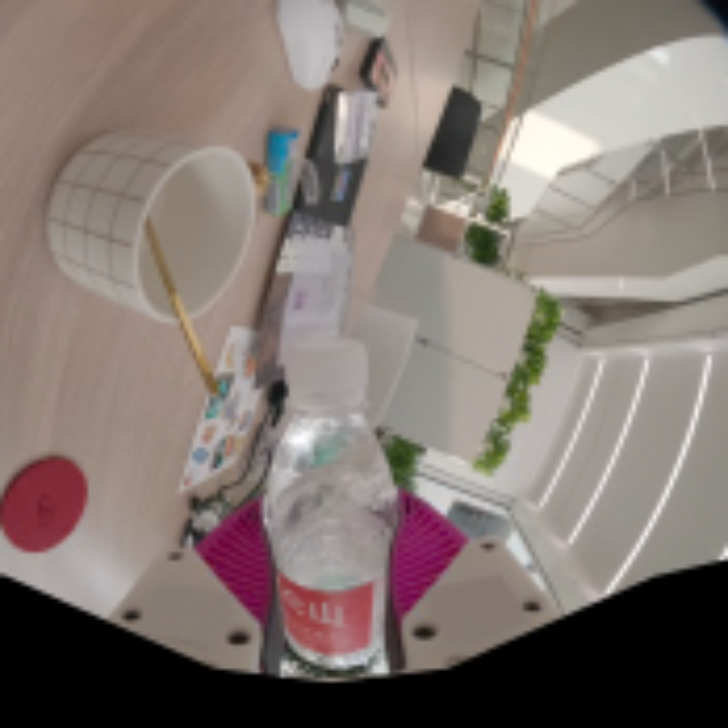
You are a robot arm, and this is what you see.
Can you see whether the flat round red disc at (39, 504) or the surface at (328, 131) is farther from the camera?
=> the surface at (328, 131)
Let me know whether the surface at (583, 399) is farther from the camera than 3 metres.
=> yes
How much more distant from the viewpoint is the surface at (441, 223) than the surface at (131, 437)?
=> around 2.64 metres
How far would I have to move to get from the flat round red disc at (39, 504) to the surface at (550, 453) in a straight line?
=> around 8.92 metres
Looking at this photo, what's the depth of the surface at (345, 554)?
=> around 0.11 metres
